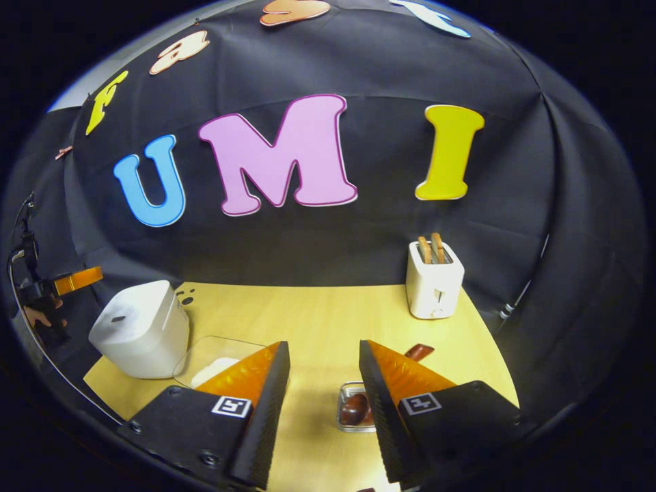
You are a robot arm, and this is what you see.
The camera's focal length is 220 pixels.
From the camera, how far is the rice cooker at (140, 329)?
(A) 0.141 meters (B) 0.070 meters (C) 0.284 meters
(C)
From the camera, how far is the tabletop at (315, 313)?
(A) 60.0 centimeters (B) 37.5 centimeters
(A)
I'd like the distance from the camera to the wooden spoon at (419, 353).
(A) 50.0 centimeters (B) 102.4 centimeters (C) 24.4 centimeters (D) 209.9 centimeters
(C)
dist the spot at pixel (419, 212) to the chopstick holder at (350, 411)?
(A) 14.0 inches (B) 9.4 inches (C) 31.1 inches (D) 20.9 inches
(D)
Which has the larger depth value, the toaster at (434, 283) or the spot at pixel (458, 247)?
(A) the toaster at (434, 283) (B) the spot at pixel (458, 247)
(B)
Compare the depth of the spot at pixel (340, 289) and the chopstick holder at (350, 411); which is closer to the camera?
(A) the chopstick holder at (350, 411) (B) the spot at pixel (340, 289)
(A)
